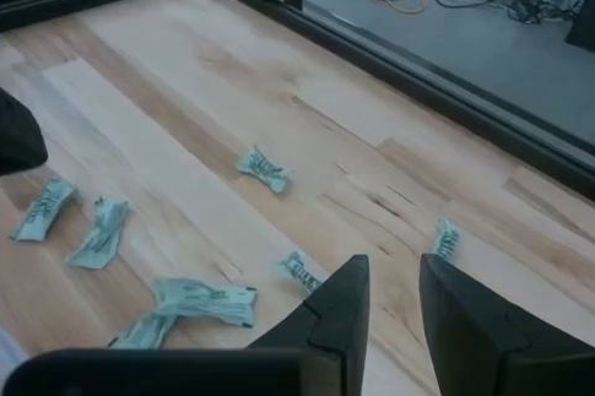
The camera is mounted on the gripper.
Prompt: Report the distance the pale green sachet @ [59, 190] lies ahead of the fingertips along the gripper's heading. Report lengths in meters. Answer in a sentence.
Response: In the gripper's forward direction, the gap from the tips to the pale green sachet @ [59, 190] measures 0.198 m.

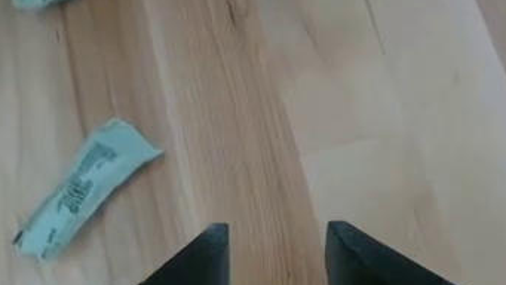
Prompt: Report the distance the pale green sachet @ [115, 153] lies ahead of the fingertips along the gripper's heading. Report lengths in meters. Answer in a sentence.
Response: In the gripper's forward direction, the gap from the tips to the pale green sachet @ [115, 153] measures 0.070 m.

